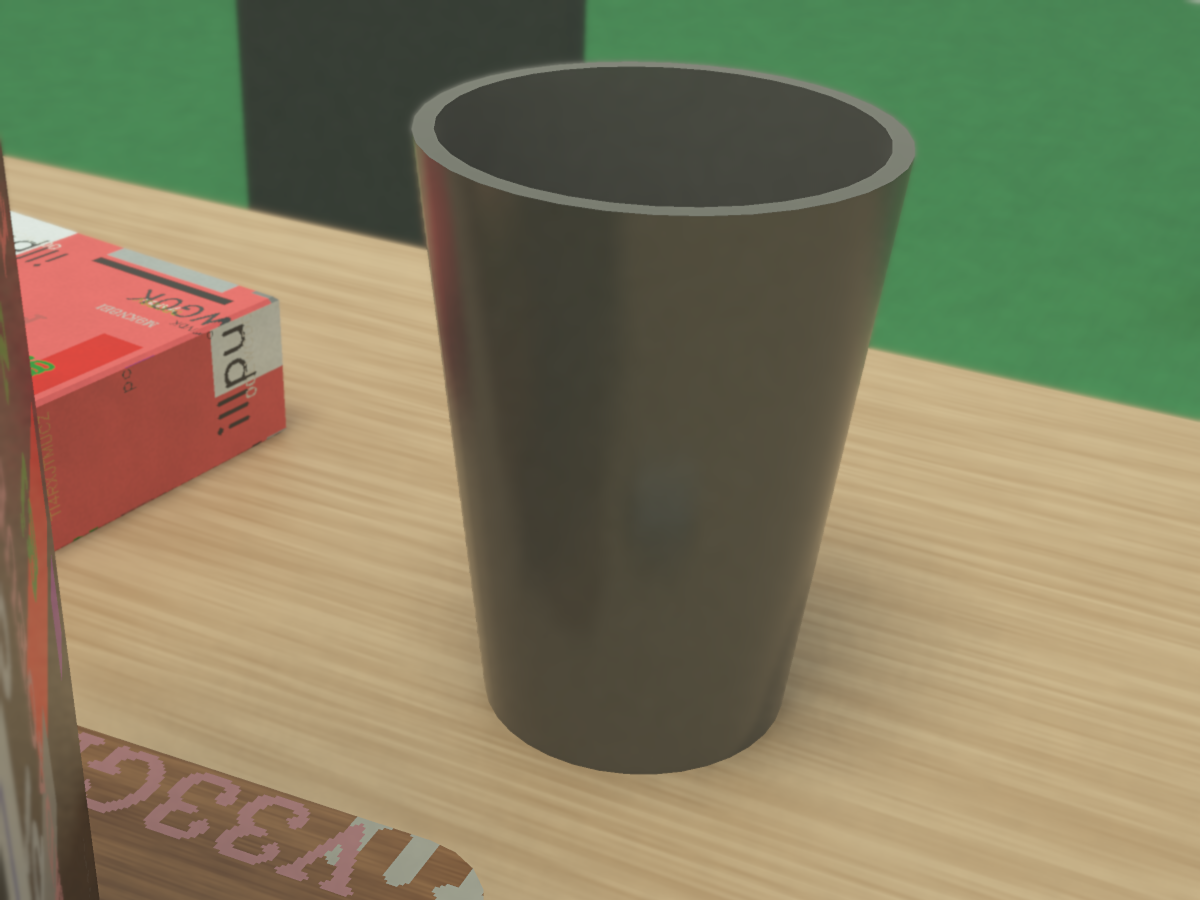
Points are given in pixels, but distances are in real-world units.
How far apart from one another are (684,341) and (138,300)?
15.3 cm

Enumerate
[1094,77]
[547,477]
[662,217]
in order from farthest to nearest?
[1094,77] > [547,477] > [662,217]

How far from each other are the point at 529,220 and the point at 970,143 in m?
3.114

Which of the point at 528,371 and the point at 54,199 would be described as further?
the point at 54,199

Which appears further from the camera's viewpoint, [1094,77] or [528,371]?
[1094,77]

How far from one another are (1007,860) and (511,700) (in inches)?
2.95

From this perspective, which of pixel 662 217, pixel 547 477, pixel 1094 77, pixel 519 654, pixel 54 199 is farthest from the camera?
pixel 1094 77

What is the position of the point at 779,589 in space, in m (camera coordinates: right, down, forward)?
(0.025, 0.020, 0.247)

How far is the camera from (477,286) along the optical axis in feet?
0.730

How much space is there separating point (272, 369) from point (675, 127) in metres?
0.111

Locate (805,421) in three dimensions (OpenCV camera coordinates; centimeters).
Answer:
(2.7, -0.4, 23.0)

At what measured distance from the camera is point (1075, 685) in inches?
11.05

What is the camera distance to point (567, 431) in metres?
0.225

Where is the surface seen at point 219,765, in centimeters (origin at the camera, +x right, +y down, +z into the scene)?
(-5.6, 4.6, 25.5)

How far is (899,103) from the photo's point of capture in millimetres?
3414

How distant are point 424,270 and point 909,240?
7.848 feet

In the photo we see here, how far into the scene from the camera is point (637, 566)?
235 millimetres

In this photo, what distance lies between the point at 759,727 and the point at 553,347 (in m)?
0.076

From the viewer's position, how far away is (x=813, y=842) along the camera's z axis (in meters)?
0.244

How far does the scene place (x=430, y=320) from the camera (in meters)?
0.401

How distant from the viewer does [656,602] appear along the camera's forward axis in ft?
0.782

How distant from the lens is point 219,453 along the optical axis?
13.14 inches
